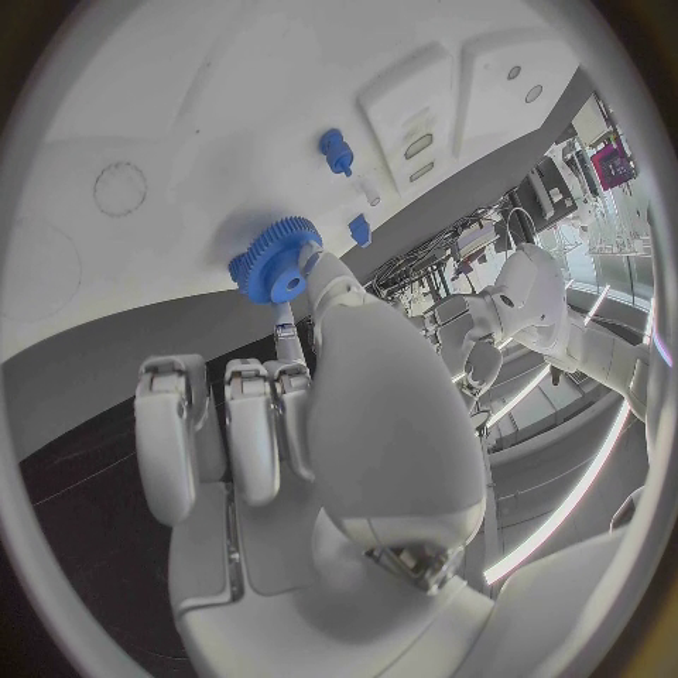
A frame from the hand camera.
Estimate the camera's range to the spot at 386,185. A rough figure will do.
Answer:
Around 15 centimeters
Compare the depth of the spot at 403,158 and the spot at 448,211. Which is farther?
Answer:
The spot at 448,211
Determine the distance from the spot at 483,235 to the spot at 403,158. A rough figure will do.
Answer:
Around 83 centimeters
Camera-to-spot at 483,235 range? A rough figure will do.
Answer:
Around 62 centimeters
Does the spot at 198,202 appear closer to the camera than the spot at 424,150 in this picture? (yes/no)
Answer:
Yes
